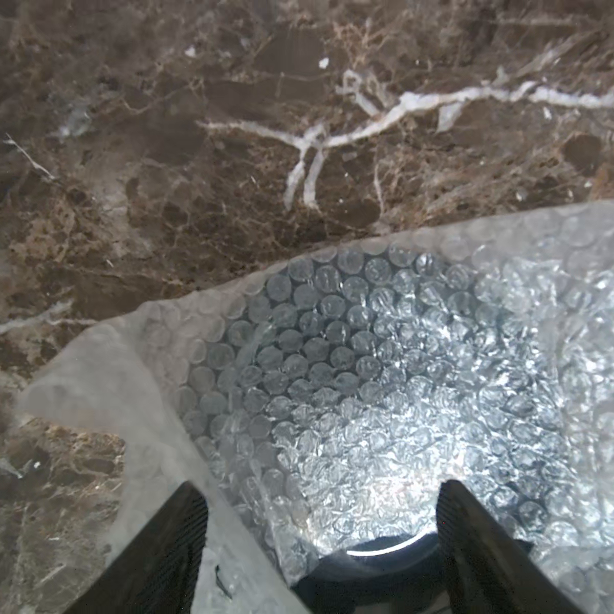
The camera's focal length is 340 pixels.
the bubble wrap at <570, 356> lateral offset relative to the gripper: Right: 9 centimetres
the bubble wrap at <570, 356> along-axis offset from the fingertips: 4 centimetres
